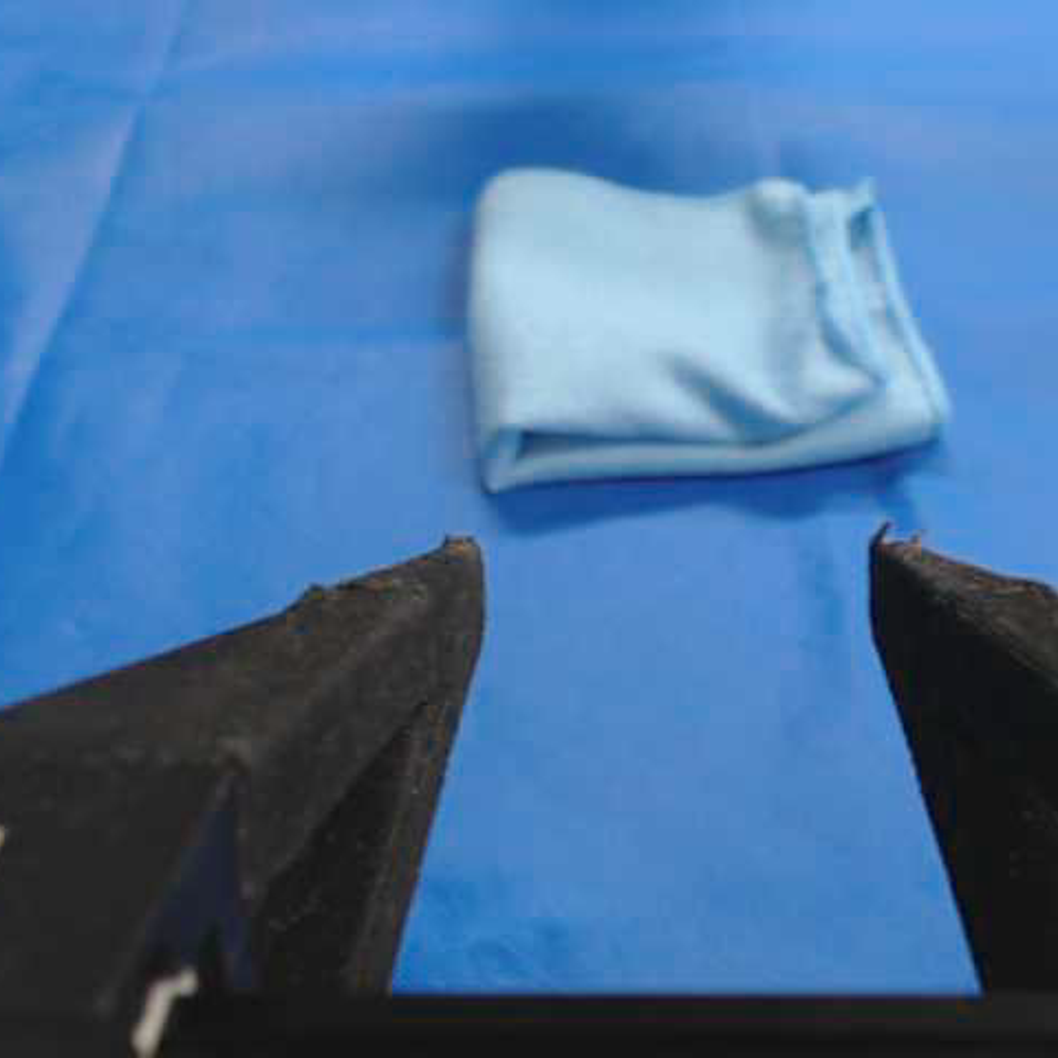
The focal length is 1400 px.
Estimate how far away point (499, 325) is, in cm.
47.0
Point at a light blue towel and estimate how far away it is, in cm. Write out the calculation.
Position in the image: (695, 329)
Endpoints: (468, 333), (907, 300)
Span in pixels = √((907 - 468)² + (333 - 300)²) = 440 px
Real span ≈ 15.2 cm
Distance = focal length × real span / span in pixels = 1400 × 15.2 / 440 = 48.4 cm
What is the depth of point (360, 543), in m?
0.419
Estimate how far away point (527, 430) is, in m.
0.434
